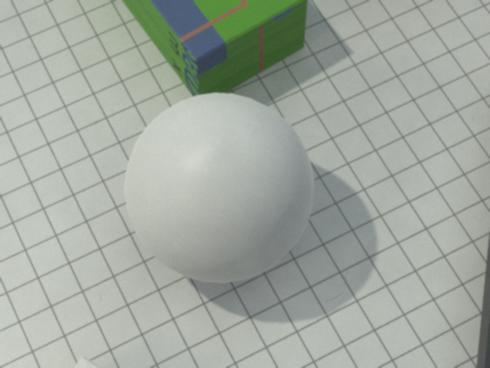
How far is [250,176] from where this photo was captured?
32.2 centimetres

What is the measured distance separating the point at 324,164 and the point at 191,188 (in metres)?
0.088

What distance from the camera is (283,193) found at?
12.94 inches

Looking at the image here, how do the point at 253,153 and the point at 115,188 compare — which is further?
the point at 115,188

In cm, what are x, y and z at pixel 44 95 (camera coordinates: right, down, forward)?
(-8.2, -3.6, 40.9)

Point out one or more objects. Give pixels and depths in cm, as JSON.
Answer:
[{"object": "ball", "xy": [219, 188], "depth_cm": 32.0}]

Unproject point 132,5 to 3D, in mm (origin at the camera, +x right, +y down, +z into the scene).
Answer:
(-47, -74, 416)

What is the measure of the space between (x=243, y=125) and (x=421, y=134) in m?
0.100

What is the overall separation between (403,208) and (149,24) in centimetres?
12.7

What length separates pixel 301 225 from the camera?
1.121 feet

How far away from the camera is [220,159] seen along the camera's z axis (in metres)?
0.322

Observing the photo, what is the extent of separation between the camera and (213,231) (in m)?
0.324

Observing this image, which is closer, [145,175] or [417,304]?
[145,175]

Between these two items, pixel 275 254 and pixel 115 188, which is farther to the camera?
pixel 115 188

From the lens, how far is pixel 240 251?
1.079 ft

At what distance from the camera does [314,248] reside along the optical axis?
1.245ft

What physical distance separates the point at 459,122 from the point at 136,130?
13.0 cm

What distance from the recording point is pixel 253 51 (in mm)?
394
